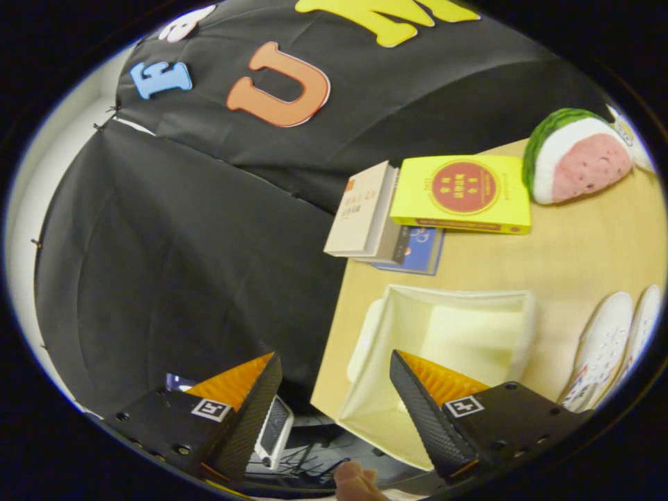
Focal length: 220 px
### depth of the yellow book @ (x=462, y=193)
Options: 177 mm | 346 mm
346 mm

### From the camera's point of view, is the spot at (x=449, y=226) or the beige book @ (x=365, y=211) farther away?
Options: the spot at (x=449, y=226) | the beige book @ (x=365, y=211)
the beige book @ (x=365, y=211)

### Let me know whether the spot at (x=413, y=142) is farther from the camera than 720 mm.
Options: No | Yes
No

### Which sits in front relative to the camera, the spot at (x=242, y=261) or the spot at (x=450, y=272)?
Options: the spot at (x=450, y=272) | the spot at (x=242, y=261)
the spot at (x=450, y=272)

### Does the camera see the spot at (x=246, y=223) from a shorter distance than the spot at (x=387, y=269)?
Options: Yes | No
No

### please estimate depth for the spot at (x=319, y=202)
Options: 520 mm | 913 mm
913 mm

